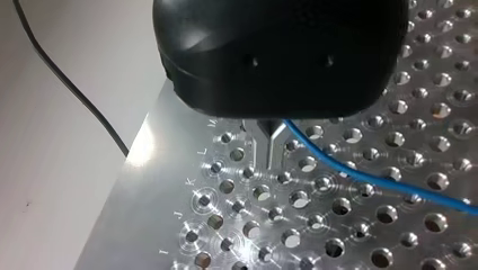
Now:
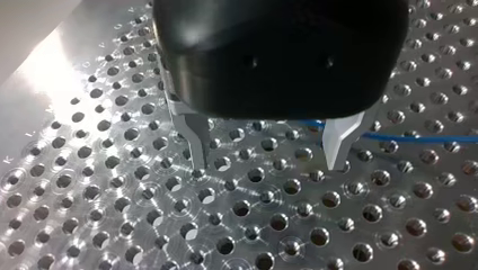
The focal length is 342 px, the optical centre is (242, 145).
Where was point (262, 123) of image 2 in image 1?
[465, 92]
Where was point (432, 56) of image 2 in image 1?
out of view
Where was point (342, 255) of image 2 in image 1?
out of view
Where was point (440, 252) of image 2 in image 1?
out of view
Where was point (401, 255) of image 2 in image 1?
out of view
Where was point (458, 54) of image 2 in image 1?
out of view
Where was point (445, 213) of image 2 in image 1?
out of view
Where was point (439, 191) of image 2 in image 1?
out of view
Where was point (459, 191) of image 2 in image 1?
out of view
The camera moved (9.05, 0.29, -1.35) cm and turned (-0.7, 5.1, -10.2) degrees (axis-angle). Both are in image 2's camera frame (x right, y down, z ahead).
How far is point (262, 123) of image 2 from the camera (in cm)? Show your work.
In image 1: (465, 92)
Lens distortion: small
Corrected for the turn = (465, 92) rotated by (0.7, -5.1, 10.2) degrees = (430, 126)
Shift in x = 430 − 262 = 168 px
Pixels from centre = 430 − 242 = 188 px
Depth = (focal length × move right − pixels from centre × move ahead) ÷ shift = (342 × 9.05 − 188 × (-1.35)) ÷ 168 = (3095.1 − (-253.8)) ÷ 168 = 3348.9 ÷ 168 = 19.9 cm
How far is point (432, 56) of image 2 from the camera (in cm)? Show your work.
In image 1: out of view, so can't triangulate
Depth by eye ≈ 21.2 cm
